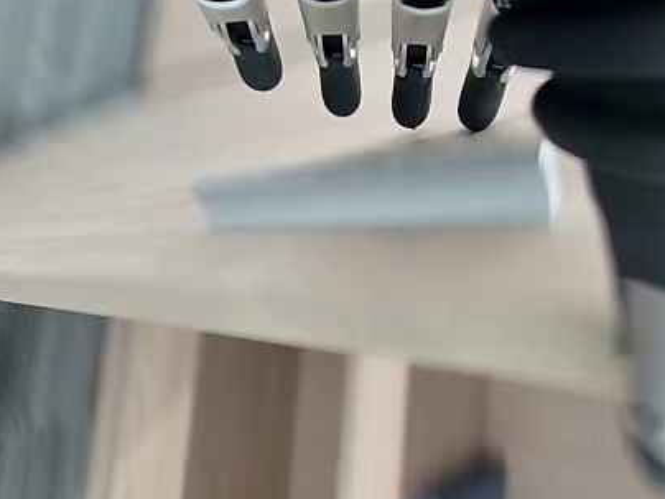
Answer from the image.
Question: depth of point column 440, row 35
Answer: 14.5cm.

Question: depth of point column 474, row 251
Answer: 14.2cm.

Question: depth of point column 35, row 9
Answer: 70.5cm.

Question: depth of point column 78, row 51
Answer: 74.4cm.

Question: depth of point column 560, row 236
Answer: 13.2cm.

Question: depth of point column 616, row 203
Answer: 6.4cm.

